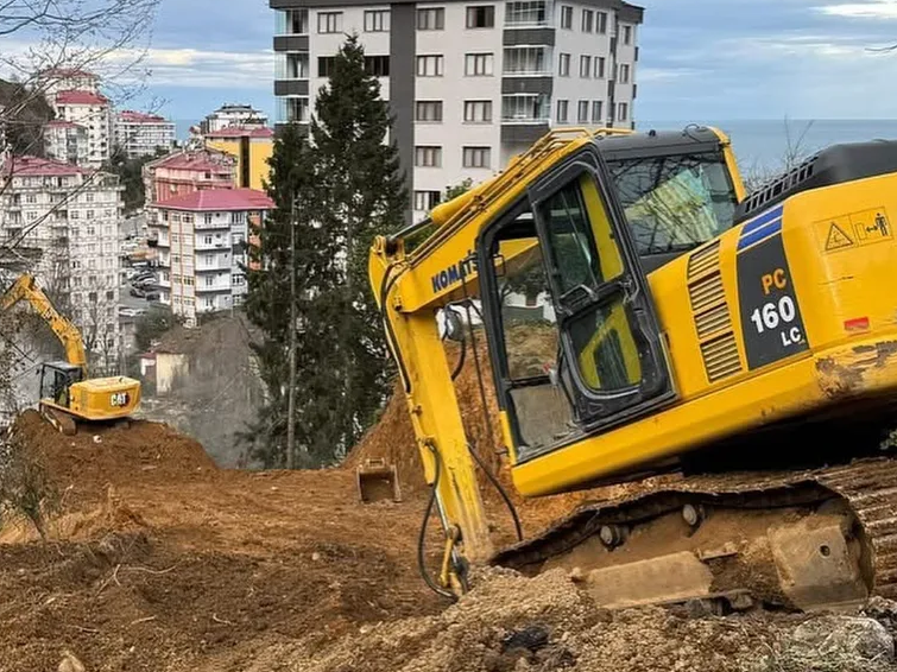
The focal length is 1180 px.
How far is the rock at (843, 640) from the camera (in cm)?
422.3
